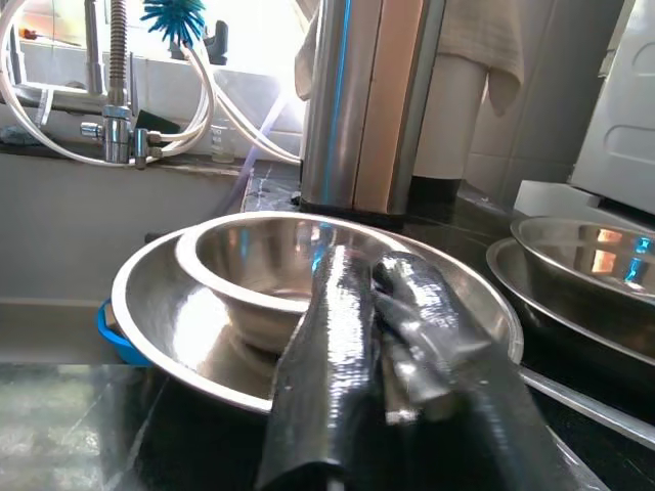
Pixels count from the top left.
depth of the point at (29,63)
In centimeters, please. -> 53.4cm
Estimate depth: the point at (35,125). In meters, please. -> 0.507m
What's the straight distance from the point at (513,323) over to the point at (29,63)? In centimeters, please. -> 65.6cm
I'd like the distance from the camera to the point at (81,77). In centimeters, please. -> 54.8cm
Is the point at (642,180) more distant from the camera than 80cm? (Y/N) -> N
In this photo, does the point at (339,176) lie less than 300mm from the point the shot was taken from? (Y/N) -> N
